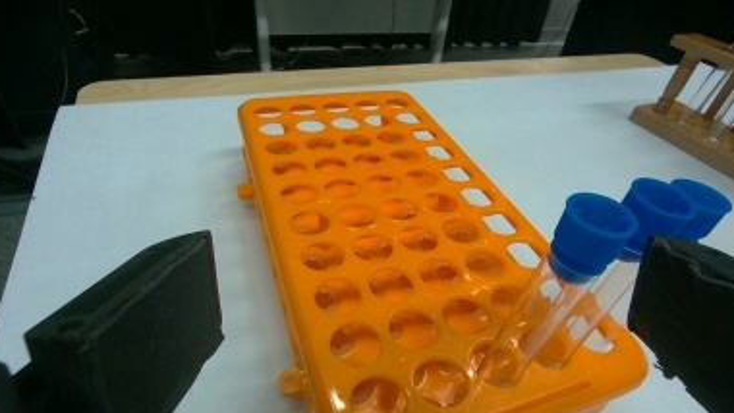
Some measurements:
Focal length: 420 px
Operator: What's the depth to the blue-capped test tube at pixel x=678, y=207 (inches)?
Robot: 4.3 inches.
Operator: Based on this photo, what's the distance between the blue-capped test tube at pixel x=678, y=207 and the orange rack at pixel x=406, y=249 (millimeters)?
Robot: 104 millimeters.
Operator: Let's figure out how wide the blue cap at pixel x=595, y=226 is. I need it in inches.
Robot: 0.6 inches.
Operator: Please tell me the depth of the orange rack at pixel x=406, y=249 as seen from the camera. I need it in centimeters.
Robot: 18.7 centimeters.
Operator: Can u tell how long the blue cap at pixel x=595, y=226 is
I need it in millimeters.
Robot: 22 millimeters.
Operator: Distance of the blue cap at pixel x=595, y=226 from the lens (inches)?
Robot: 4.0 inches.
